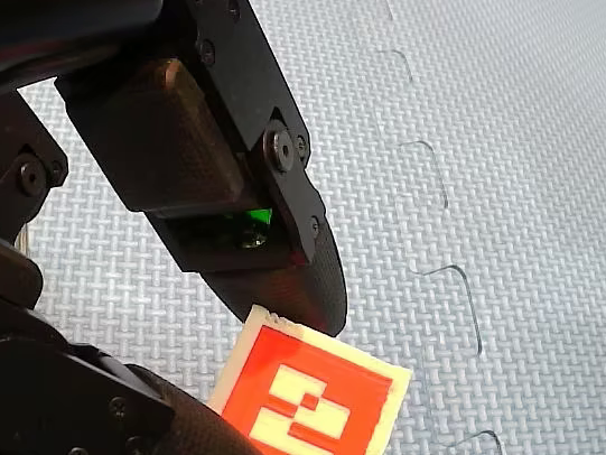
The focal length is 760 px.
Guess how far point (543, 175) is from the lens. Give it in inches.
Roughly 12.1 in from the viewpoint.
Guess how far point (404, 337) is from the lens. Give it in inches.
Roughly 9.8 in from the viewpoint.
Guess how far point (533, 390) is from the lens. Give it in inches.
Roughly 9.8 in from the viewpoint.
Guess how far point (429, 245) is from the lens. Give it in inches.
Roughly 10.9 in from the viewpoint.
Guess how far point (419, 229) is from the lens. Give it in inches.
Roughly 11.0 in from the viewpoint.
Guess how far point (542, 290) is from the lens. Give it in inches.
Roughly 10.8 in from the viewpoint.
